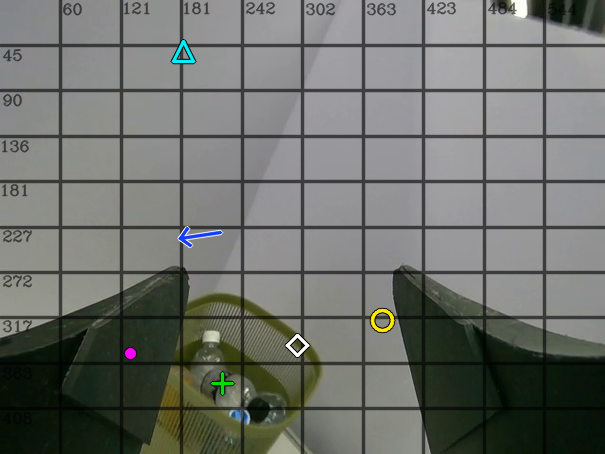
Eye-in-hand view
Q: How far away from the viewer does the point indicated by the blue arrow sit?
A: 0.826 m, roughly.
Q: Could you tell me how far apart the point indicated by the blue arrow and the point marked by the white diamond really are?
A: Around 0.364 m.
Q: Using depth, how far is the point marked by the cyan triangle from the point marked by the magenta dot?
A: Best guess: 0.610 m.
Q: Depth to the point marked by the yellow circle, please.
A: Roughly 0.746 m.
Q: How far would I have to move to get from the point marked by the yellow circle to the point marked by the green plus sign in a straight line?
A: roughly 0.346 m
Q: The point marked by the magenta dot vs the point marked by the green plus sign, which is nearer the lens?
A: The point marked by the magenta dot is nearer.
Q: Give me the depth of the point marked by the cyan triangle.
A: Its depth is about 0.595 m.
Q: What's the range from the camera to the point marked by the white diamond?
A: Maybe 0.662 m.
